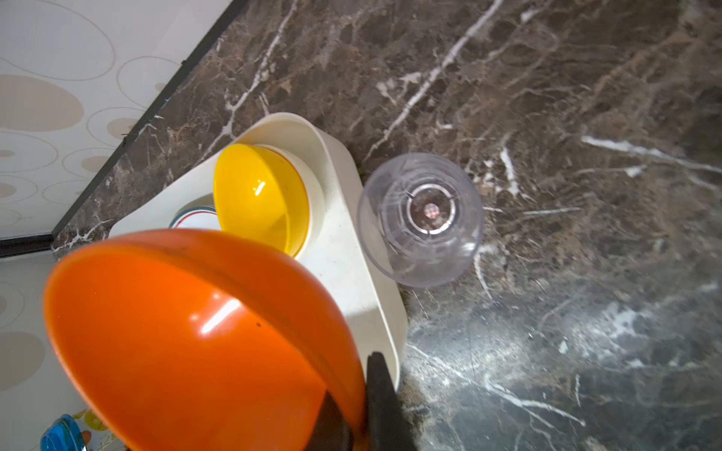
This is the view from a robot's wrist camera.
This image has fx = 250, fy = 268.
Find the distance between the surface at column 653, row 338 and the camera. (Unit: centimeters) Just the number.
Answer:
19.9
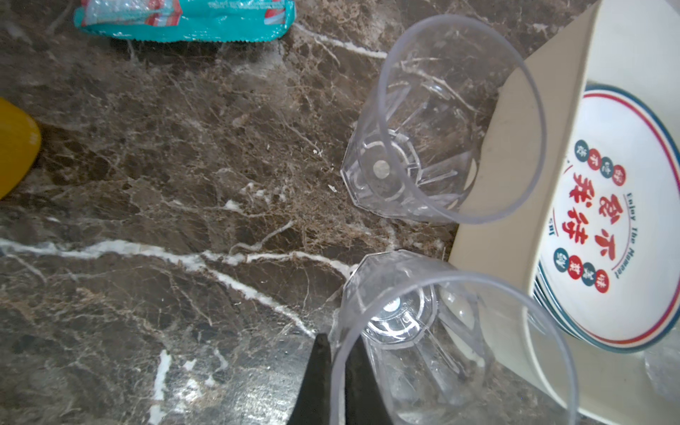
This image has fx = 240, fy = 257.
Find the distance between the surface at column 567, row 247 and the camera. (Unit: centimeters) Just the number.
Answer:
19.8
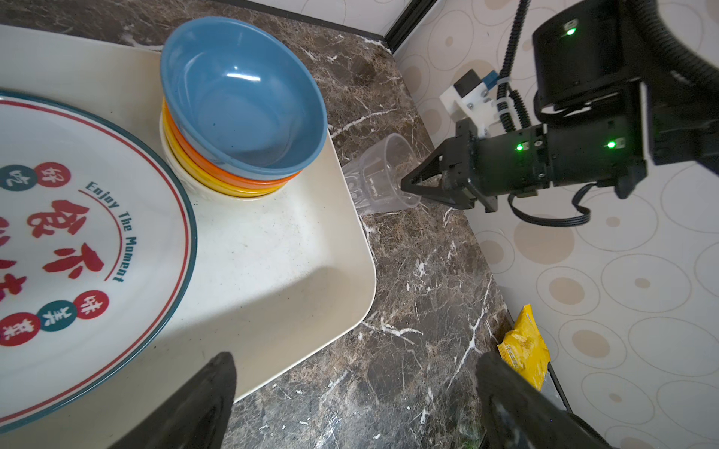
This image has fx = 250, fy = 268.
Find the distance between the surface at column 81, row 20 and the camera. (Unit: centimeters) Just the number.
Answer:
24.4
